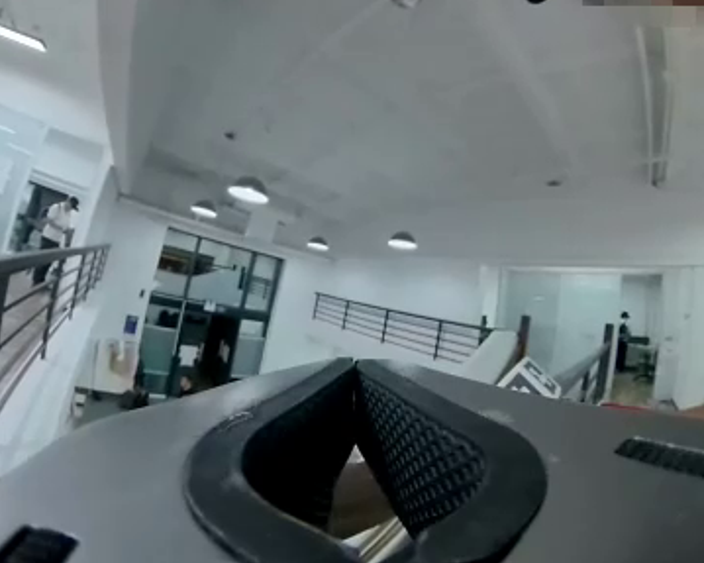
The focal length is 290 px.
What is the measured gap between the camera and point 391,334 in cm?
722.4

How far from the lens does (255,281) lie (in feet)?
28.842

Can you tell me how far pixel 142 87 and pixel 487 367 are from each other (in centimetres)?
508.7

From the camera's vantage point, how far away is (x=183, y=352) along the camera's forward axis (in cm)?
753.1

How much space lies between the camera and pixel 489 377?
160.89 inches

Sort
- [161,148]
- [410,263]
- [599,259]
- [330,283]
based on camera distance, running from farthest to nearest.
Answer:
[330,283] > [410,263] > [161,148] > [599,259]

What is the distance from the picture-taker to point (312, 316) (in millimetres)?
9695

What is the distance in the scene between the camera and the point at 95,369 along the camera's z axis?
5.760 m

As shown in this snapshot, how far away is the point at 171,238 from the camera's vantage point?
6.999 metres

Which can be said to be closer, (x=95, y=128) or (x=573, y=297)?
(x=95, y=128)

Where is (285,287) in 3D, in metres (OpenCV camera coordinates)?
(-2.051, 0.213, 9.140)

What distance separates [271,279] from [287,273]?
0.524 metres

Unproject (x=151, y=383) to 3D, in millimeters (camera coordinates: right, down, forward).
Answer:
(-5191, 2889, 7043)

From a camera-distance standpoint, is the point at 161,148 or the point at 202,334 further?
the point at 202,334

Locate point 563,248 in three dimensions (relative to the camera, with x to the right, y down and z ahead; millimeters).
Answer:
(3655, -436, 4487)

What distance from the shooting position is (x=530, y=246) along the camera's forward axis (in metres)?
4.975

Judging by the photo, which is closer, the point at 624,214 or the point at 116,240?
the point at 624,214

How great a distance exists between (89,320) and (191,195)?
14.921 ft

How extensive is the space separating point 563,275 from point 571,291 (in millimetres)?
389

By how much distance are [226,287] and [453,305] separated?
238.58 inches

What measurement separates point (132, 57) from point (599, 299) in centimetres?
775.5

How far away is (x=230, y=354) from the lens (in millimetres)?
8470

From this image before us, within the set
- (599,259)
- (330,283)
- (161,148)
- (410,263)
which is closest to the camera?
(599,259)
